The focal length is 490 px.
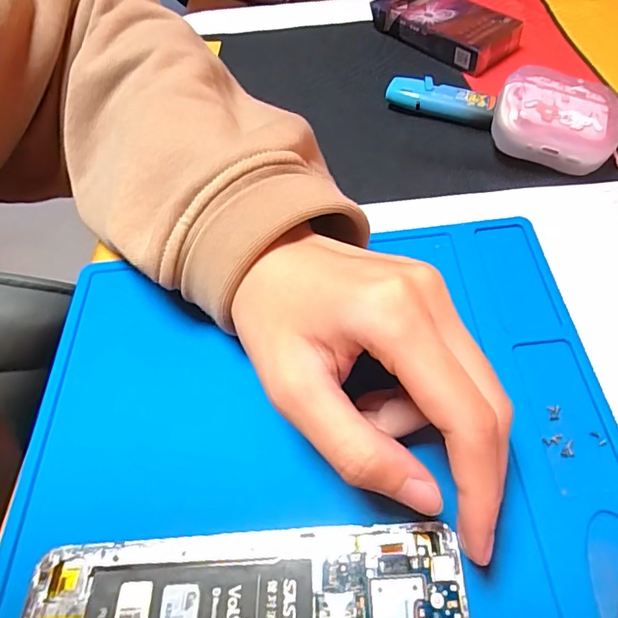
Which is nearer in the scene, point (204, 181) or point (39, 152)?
point (204, 181)

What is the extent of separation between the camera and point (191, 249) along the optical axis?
0.200 metres

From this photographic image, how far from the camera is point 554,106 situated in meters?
0.238

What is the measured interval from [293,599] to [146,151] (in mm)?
184

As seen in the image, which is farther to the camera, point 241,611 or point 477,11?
point 477,11

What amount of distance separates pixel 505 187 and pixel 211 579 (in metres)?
0.222

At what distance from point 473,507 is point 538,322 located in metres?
0.102

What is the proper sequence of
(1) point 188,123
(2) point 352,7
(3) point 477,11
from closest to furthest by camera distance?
(1) point 188,123 → (3) point 477,11 → (2) point 352,7

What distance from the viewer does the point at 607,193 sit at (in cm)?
24.4

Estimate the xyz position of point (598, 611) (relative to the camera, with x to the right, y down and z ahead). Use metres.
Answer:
(0.092, 0.094, 0.163)

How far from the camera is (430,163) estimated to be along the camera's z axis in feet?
0.885

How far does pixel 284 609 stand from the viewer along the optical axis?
172 mm

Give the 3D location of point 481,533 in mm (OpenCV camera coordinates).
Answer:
(49, 61, 143)

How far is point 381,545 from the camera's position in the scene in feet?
0.568

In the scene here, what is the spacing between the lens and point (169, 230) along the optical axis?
0.200 m

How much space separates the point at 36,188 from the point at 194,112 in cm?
16.9

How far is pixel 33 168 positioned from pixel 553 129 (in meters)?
0.324

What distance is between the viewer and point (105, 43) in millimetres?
260

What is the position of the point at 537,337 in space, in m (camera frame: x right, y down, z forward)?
(0.100, 0.011, 0.209)

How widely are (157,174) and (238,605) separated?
0.540 ft

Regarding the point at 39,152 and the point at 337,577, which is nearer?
the point at 337,577

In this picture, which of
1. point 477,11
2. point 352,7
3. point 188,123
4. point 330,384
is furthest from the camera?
point 352,7

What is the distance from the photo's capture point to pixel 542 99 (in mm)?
240
